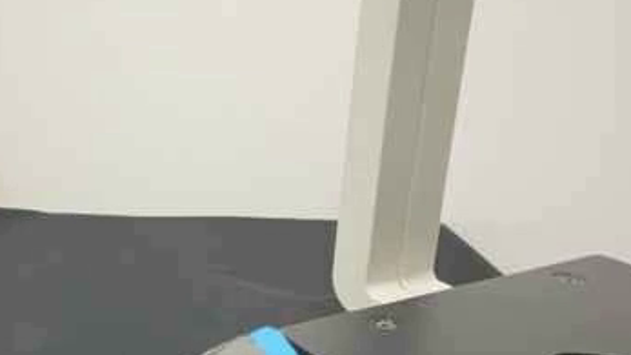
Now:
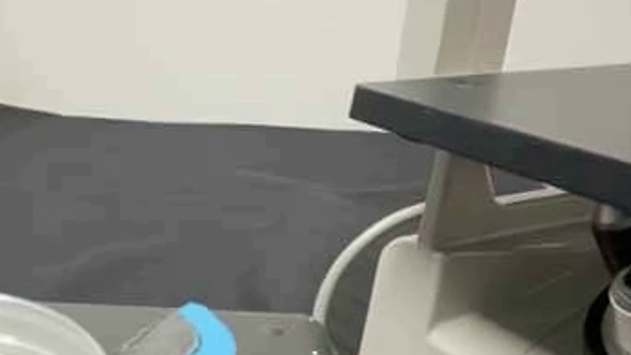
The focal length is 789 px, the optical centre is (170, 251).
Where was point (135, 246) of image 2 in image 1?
out of view
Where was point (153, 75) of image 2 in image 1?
[133, 168]
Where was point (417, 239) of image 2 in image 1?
out of view
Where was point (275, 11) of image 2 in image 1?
[248, 106]
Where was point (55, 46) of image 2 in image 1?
[36, 144]
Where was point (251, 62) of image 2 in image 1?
[228, 154]
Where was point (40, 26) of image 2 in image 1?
[21, 126]
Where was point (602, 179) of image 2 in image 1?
out of view
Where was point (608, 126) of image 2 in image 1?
out of view
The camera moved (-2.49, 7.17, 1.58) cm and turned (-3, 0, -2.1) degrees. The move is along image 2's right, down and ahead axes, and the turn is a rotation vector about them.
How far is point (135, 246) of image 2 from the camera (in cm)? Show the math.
In image 1: out of view, so can't triangulate
Estimated depth ≈ 68.4 cm
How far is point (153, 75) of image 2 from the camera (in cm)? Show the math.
In image 1: (133, 168)
Lens distortion: small
Corrected for the turn = (133, 168) rotated by (3, 0, 2.1) degrees = (137, 125)
Disparity in y = 125 - 75 = 50 px
Pixels from centre = 125 - 251 = -126 px
Depth = (focal length · move down - pixels from centre · move ahead) / disparity = (789 · 7.17 - (-126) · 1.58) / 50 = (5657.13 - (-199.08)) / 50 = 5856.21 / 50 = 117.1 cm
